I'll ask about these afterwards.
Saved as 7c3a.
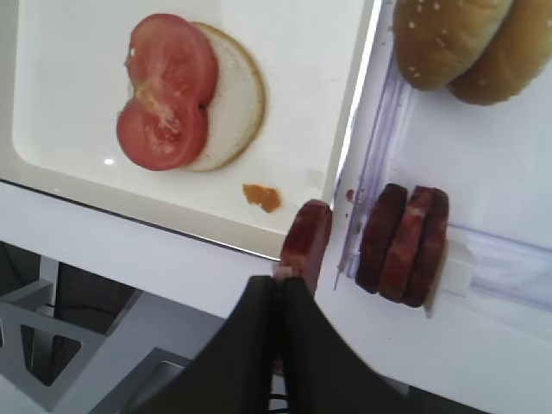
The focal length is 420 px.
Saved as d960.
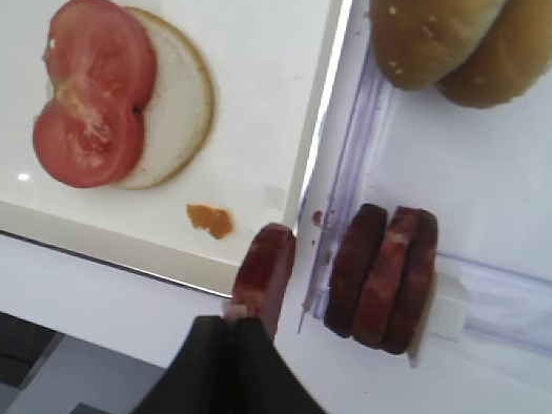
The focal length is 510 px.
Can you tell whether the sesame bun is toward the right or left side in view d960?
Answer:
Right
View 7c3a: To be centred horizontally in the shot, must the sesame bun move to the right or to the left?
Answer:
Left
